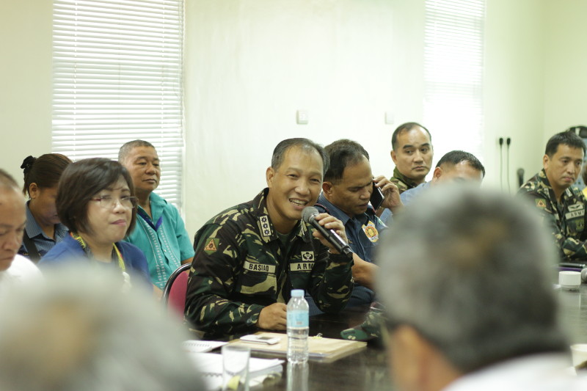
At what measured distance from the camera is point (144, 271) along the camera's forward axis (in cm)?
551

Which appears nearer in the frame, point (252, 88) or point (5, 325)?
point (5, 325)

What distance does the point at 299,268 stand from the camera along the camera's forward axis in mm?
5632

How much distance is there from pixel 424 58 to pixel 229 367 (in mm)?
11090

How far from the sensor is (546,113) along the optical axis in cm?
1707

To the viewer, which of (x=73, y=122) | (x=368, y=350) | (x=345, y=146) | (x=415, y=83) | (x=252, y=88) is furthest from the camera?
(x=415, y=83)

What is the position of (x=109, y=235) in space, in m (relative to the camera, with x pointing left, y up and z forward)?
(0.67, -0.14, 5.08)

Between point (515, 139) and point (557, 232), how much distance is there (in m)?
7.25

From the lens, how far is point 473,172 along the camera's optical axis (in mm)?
7931

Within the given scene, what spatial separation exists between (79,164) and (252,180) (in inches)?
232

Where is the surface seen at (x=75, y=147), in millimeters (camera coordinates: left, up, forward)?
(1402, 307, 8946)

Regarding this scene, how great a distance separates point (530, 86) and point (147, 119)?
26.6 feet

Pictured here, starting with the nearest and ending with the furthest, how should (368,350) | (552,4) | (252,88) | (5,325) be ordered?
1. (5,325)
2. (368,350)
3. (252,88)
4. (552,4)

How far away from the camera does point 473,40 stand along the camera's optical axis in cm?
1532

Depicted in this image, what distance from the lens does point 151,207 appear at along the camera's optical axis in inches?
319

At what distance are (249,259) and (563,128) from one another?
1198cm

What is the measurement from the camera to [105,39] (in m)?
9.23

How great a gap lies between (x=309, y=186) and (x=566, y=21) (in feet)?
38.1

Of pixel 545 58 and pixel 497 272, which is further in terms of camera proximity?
pixel 545 58

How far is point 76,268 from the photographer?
3.54 feet

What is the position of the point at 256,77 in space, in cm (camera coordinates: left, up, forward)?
(29, 94, 1101)

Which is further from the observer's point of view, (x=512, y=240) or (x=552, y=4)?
(x=552, y=4)

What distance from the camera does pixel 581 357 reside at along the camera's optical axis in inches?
158
